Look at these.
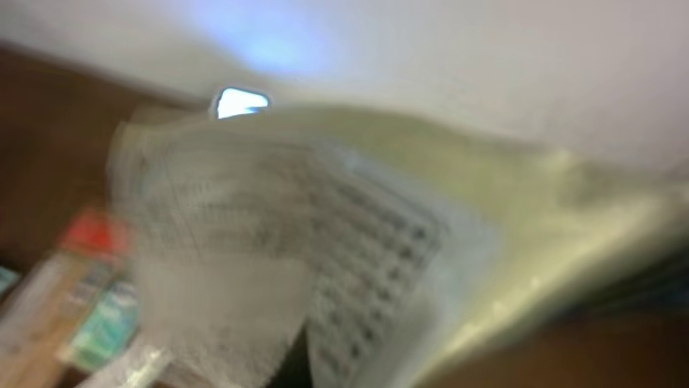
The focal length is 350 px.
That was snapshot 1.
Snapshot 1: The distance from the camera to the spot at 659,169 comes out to 45 cm.
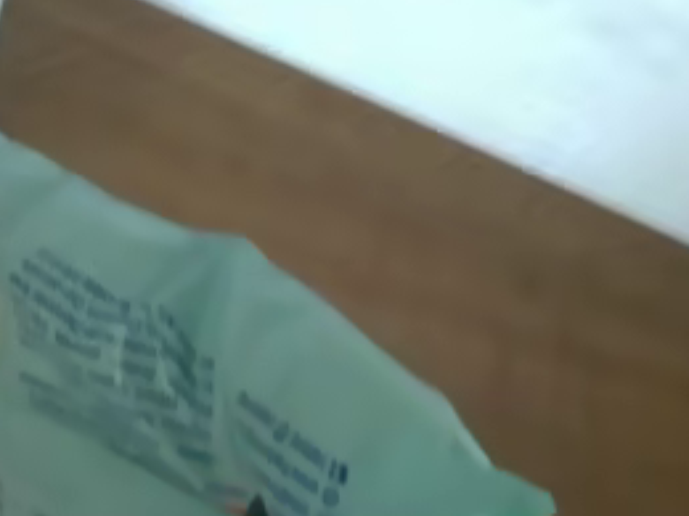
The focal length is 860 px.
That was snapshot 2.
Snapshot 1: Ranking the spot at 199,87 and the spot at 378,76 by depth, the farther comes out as the spot at 199,87.
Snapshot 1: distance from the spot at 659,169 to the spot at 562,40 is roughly 24 cm
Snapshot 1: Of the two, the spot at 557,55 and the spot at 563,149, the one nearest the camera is the spot at 557,55.
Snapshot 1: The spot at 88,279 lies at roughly 39 cm from the camera.
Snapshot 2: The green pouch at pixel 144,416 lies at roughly 11 cm from the camera.
